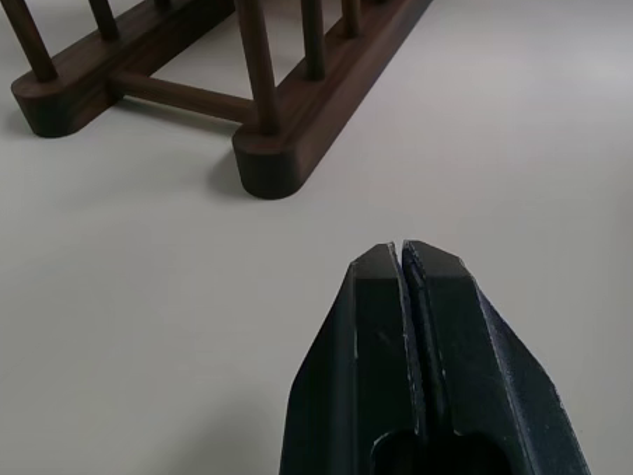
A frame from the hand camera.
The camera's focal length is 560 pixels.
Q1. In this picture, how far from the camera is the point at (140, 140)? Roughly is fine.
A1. Roughly 23 cm.

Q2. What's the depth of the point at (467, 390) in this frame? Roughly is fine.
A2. Roughly 6 cm.

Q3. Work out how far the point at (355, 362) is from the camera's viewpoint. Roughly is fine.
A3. Roughly 7 cm.

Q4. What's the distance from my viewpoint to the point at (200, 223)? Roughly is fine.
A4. Roughly 19 cm.

